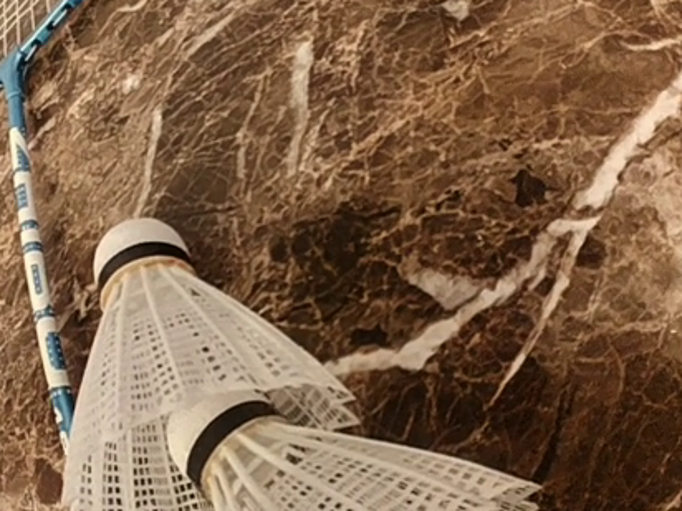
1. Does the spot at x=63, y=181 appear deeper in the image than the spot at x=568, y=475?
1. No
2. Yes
2.
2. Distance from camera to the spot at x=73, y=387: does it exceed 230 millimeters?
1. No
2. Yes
1.
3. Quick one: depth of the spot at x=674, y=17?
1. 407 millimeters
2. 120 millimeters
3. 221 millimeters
2.
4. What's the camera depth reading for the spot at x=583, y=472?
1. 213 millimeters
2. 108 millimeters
2.
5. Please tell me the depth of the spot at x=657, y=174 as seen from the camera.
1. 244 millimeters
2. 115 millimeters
2.
